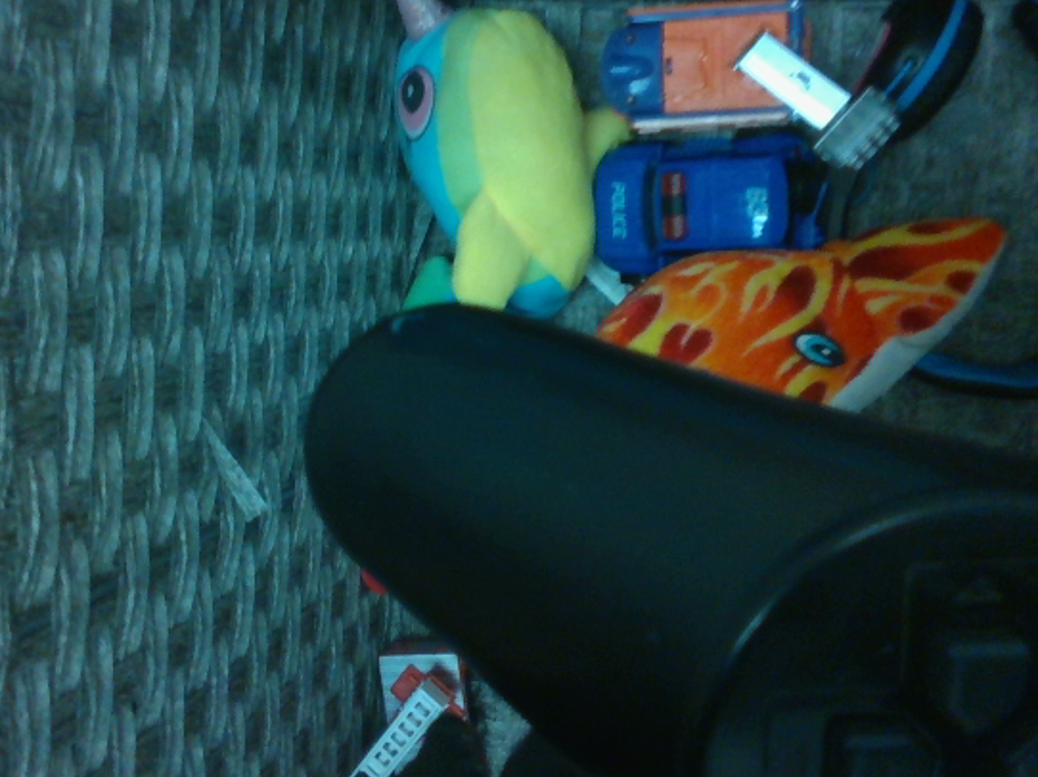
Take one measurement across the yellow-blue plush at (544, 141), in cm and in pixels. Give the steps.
Real size ~ 10.8 cm
Opposite edges: (400, 148), (628, 138)
Size in pixels = sqrt((628 - 400)**2 + (148 - 138)**2) = 228 px
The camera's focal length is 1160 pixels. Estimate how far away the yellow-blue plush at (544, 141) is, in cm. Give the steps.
Distance = focal length * real size / size in pixels = 1160 * 10.8 / 228 = 54.9 cm
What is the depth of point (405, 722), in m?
0.55
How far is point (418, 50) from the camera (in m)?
0.55
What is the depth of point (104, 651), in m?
0.37
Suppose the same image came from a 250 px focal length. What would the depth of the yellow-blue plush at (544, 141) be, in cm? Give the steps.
Distance = focal length * real size / size in pixels = 250 * 10.8 / 228 = 11.8 cm
